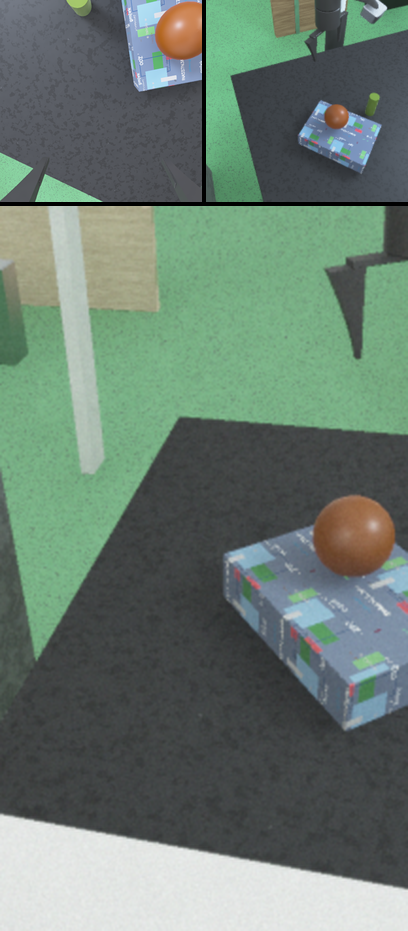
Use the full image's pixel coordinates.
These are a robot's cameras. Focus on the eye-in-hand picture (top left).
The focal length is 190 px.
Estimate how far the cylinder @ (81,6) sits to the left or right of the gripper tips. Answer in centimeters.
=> Compared with the fingertips, the cylinder @ (81,6) sits off to the side by 2.7 centimeters to the left.
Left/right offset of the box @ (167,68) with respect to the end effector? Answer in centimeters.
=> The off-center distance of the box @ (167,68) from the gripper centerline is 9.7 centimeters to the right.
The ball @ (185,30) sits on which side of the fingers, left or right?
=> Compared with the jaws, the ball @ (185,30) is off to the right.
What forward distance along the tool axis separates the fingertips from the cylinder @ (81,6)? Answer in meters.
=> Measured along the approach axis, the fingertips are short of the cylinder @ (81,6) by 0.115 meters.
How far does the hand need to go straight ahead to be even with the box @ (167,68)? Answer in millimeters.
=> The remaining forward travel before the fingers are even with the box @ (167,68) is 139 millimeters.
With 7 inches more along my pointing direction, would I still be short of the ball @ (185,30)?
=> no
